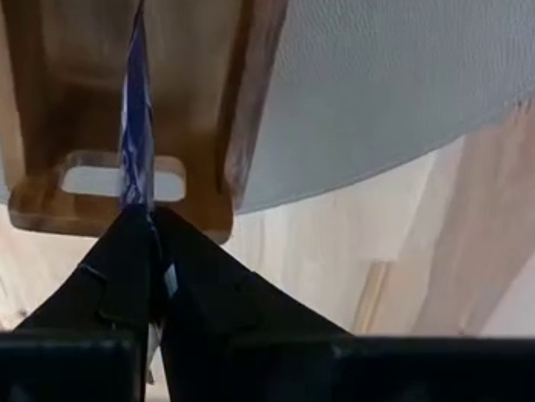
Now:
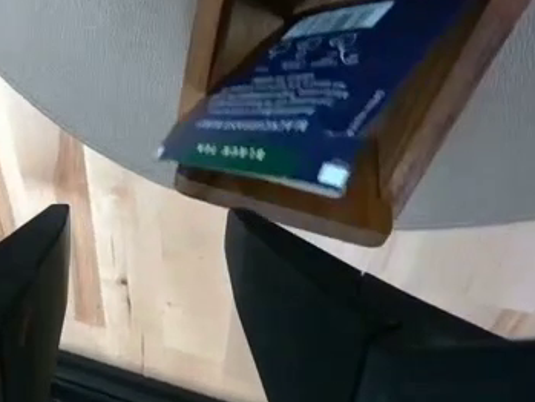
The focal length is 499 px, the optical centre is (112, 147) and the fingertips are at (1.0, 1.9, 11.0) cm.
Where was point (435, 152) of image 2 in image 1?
[255, 137]
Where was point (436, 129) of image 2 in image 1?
[249, 116]
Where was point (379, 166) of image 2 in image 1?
[215, 159]
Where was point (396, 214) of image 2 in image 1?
[236, 205]
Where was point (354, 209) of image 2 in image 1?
[194, 212]
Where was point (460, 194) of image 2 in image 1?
[300, 166]
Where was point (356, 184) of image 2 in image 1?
[194, 185]
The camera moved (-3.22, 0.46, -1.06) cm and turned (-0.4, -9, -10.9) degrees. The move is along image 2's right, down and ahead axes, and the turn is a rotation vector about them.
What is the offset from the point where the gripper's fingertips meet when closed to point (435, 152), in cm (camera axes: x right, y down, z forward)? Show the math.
Same point in image 1: (255, 137)
Lens distortion: small
With the camera's turn undone = (255, 137) rotated by (0.4, 9, 10.9) degrees = (344, 169)
Parallax in x = 344 − 435 = -91 px
Pixels from centre = 344 − 112 = 232 px
Depth = (focal length × move right − pixels from centre × move ahead) ÷ parallax = (499 × (-3.22) − 232 × (-1.06)) ÷ (-91) = (-1606.78 − (-245.92)) ÷ (-91) = -1360.86 ÷ (-91) = 15.0 cm
Right of the camera ≈ 9.9 cm
Down from the camera ≈ 0.1 cm
Offset = (right, down, depth) − fingertips = (9.9, 0.1, 15.0) − (1.0, 1.9, 11.0) = (8.9, -1.8, 4.0) cm
If I closed now, would that point be between the fingertips? no
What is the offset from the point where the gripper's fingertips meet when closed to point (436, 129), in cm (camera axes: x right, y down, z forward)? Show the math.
Same point in image 1: (249, 116)
Lens distortion: small
With the camera's turn undone = (249, 116) rotated by (0.4, 9, 10.9) degrees = (341, 146)
Parallax in x = 341 − 436 = -95 px
Pixels from centre = 341 − 112 = 229 px
Depth = (focal length × move right − pixels from centre × move ahead) ÷ parallax = (499 × (-3.22) − 229 × (-1.06)) ÷ (-95) = (-1606.78 − (-242.74)) ÷ (-95) = -1364.04 ÷ (-95) = 14.4 cm
Right of the camera = (x − centre x) × depth ÷ focal length = (436 − 112) × 14.4 ÷ 499 = 9.3 cm
Down from the camera = (y − centre y) × depth ÷ focal length = (129 − 147) × 14.4 ÷ 499 = -0.5 cm
Offset = (right, down, depth) − fingertips = (9.3, -0.5, 14.4) − (1.0, 1.9, 11.0) = (8.3, -2.4, 3.4) cm
If I closed now, would that point be between the fingertips? no
